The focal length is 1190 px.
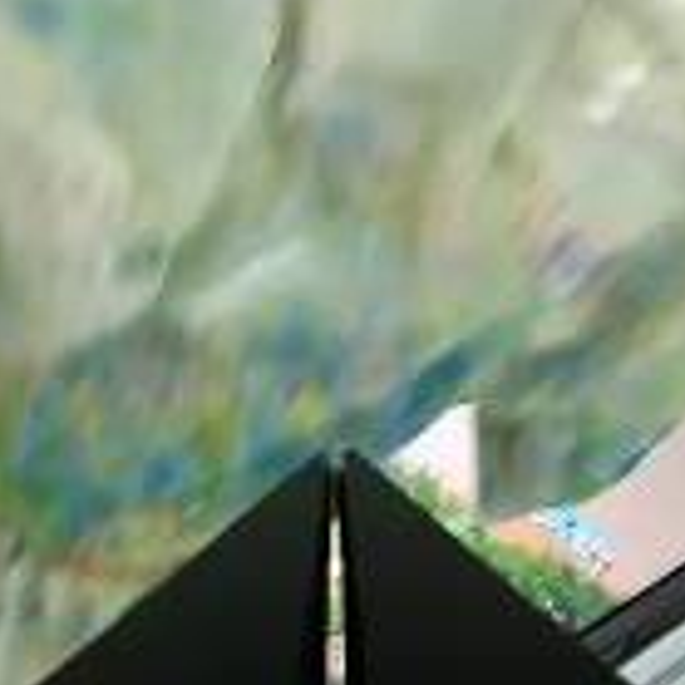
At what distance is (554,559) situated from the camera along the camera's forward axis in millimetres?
694

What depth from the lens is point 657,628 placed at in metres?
0.709

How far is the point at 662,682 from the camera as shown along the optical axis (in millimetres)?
691

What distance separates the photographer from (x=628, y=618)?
70.5 centimetres

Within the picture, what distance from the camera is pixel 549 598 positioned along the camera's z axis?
2.242 ft

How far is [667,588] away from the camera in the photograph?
2.360ft

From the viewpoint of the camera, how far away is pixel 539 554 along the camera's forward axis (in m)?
0.692

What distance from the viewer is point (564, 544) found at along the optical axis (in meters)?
0.700
